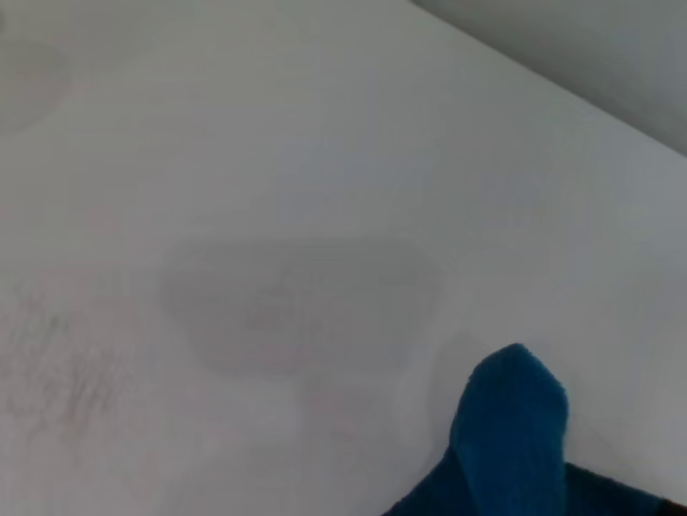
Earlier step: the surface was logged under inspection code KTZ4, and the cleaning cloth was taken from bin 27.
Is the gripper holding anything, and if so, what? No held object can be seen in the photo.
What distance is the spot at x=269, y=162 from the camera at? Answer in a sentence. Seen from the camera, the spot at x=269, y=162 lies at a depth of 33 cm.
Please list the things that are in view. A pale marked surface, a grey area beyond its edge, and a blue fuzzy object.
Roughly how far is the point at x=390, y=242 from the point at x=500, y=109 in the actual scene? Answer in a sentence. The actual distance between the point at x=390, y=242 and the point at x=500, y=109 is close to 12 cm.
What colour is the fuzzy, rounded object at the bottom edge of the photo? It is a dark teal blue.
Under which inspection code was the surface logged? Inspection code KTZ4.
